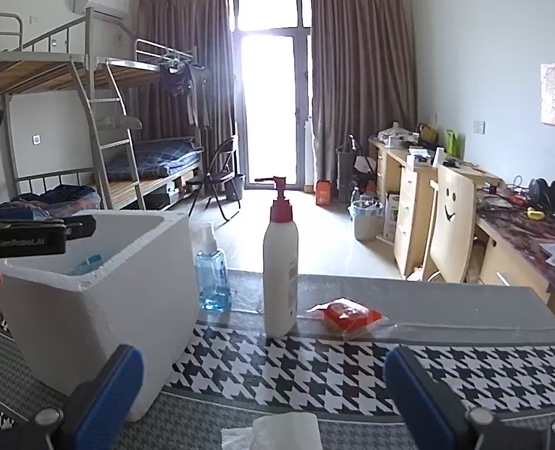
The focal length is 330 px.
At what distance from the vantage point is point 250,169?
4.054m

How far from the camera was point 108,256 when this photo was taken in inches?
14.75

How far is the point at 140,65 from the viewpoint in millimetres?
2239

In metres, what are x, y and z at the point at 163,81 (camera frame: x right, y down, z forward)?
(-1.031, -1.358, 2.692)

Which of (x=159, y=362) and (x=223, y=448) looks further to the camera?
(x=159, y=362)

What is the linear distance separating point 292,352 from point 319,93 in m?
3.567

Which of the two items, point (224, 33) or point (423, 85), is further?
point (224, 33)

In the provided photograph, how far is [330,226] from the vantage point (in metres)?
2.898

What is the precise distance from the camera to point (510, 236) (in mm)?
727

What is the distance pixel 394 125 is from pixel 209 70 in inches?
85.22

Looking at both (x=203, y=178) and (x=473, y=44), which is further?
(x=203, y=178)

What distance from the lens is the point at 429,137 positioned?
2665 millimetres

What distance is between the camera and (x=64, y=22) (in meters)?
2.255

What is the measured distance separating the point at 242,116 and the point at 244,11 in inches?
54.90

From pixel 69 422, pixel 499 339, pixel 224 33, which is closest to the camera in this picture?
pixel 69 422

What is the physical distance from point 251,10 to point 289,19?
0.488 m

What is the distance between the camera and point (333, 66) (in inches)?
132.37

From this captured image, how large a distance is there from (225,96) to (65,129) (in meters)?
1.826

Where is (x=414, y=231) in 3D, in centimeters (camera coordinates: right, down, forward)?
(79.5, 2.7, 177.4)

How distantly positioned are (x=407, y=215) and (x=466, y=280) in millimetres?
948

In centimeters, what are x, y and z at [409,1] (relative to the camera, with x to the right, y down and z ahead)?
(155.5, -267.0, 293.0)

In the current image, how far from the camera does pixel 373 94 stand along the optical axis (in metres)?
3.409

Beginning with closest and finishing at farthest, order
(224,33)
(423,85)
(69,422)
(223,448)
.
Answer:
(69,422)
(223,448)
(423,85)
(224,33)
